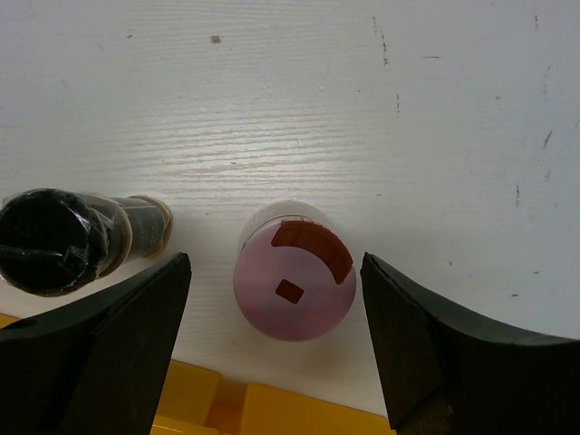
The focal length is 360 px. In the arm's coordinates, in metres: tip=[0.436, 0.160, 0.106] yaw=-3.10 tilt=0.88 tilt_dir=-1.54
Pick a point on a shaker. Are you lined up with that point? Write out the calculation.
Shaker: pixel (294, 290)
Where the gripper would land, going straight down: (275, 262)
Gap right in the image ≈ 0.008 m
Gap up in the image ≈ -0.008 m
Image right, in the arm's axes = (cos(yaw), sin(yaw)) = (cos(-3.10), sin(-3.10)) = (-0.999, -0.042)
Image up, in the arm's axes = (-sin(yaw), cos(yaw)) = (0.042, -0.999)
Move = gap right * image right + gap up * image up = 0.008 * (-0.999, -0.042) + (-0.008) * (0.042, -0.999) = (-0.008, 0.008) m
New position = tip + move = (0.436, 0.160) + (-0.008, 0.008) = (0.428, 0.168) m
Distance to move = sqrt((-0.008)^2 + 0.008^2) = 0.011 m
Lined up (within 0.02 m)? 0.011 < 0.02, so yes
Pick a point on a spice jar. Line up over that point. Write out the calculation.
Spice jar: pixel (55, 240)
Where the gripper would land, going straight down: (275, 262)
Gap right in the image ≈ -0.081 m
Gap up in the image ≈ 0.009 m
Image right, in the arm's axes = (cos(yaw), sin(yaw)) = (cos(-3.10), sin(-3.10)) = (-0.999, -0.042)
Image up, in the arm's axes = (-sin(yaw), cos(yaw)) = (0.042, -0.999)
Move = gap right * image right + gap up * image up = -0.081 * (-0.999, -0.042) + 0.009 * (0.042, -0.999) = (0.081, -0.006) m
New position = tip + move = (0.436, 0.160) + (0.081, -0.006) = (0.517, 0.154) m
Distance to move = sqrt(0.081^2 + (-0.006)^2) = 0.081 m
Lined up before moving (within 0.02 m)? 0.081 >= 0.02, so no
